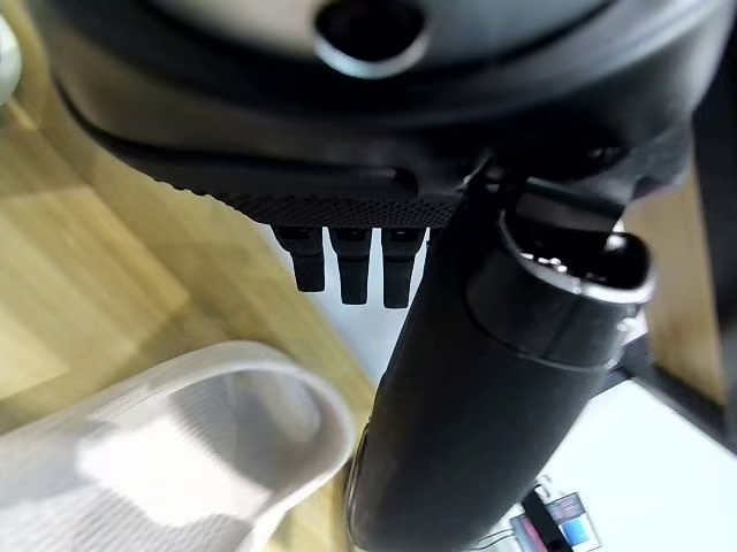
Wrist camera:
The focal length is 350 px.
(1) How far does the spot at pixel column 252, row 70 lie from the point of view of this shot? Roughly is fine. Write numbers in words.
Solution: Forty-two millimetres.
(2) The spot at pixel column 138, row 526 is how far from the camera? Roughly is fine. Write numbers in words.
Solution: One hundred nine millimetres.
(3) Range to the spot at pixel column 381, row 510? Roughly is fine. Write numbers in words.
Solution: Seventy-nine millimetres.
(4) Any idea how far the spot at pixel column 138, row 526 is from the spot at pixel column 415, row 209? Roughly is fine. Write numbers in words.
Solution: One hundred twenty-nine millimetres.
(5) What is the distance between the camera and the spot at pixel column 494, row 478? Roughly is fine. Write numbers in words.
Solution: Sixty-four millimetres.
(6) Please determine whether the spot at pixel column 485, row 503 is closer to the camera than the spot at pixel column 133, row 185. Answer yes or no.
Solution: Yes.
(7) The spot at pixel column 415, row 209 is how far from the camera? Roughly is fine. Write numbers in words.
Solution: Seventy-eight millimetres.
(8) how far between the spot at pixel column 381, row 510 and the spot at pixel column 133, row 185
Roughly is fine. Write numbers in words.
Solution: Two hundred fourteen millimetres.
